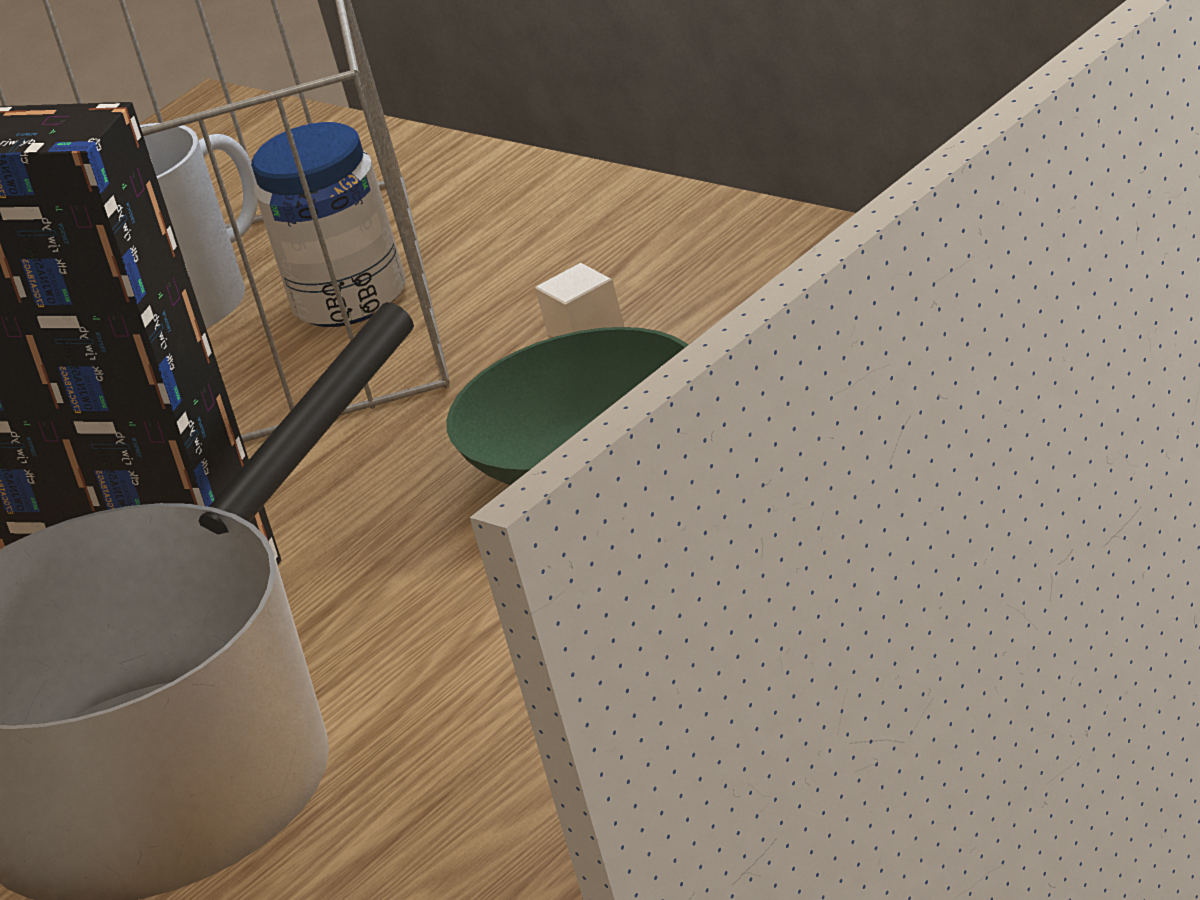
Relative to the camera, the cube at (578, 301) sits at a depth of 2.47 m.
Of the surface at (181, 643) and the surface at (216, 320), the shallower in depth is the surface at (181, 643).
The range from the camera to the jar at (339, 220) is 2.54 m.
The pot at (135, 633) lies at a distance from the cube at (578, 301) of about 0.38 m.
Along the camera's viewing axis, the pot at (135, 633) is 2.25 m out.
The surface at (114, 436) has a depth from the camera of 2.27 m.
